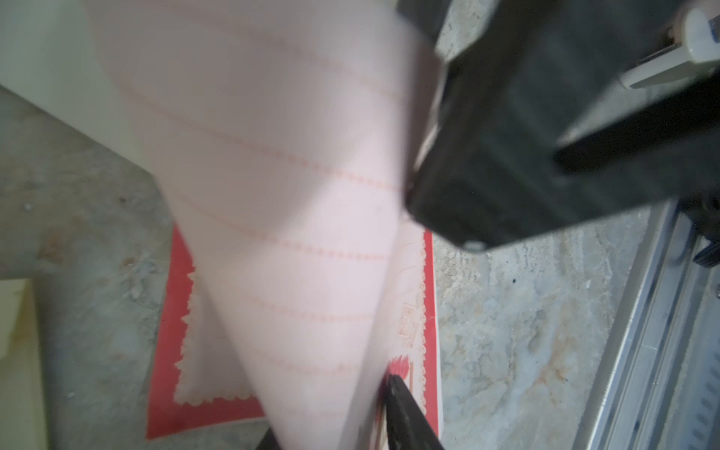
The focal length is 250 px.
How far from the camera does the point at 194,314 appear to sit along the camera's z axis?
8.4cm

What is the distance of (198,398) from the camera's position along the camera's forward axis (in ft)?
0.28

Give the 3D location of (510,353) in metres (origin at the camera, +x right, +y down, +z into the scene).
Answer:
(0.086, 0.056, 0.132)

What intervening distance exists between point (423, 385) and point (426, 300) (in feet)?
0.11

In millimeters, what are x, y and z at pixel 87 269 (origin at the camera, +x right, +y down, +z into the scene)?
(-78, 8, 75)

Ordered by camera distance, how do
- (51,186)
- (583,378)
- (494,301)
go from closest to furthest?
1. (51,186)
2. (494,301)
3. (583,378)

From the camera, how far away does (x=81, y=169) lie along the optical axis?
0.07 metres

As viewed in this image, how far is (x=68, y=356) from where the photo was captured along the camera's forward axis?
0.244 feet

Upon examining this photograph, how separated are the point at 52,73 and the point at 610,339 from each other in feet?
0.93

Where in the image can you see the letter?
[292,194]

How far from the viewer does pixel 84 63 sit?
7.4 centimetres

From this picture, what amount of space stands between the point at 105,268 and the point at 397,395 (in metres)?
0.10

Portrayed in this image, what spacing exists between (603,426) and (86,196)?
0.909 feet

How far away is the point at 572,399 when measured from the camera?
149 mm

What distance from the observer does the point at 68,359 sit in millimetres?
74

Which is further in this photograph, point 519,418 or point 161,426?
point 519,418

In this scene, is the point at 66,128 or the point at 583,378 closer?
the point at 66,128

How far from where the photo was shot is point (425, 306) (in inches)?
4.38
